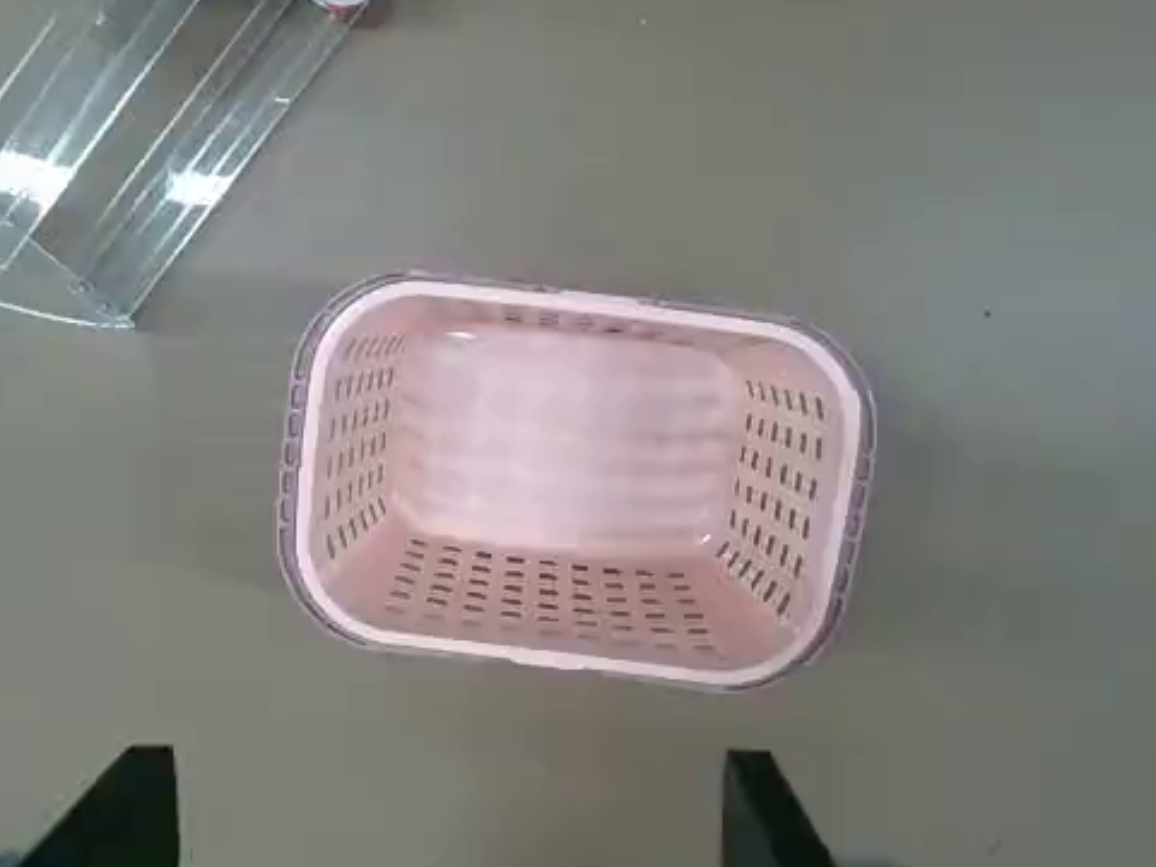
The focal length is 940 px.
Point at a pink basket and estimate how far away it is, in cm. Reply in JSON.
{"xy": [550, 593], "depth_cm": 59.1}
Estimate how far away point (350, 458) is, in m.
0.553
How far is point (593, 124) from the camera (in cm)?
62.0
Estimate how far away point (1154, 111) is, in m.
0.611
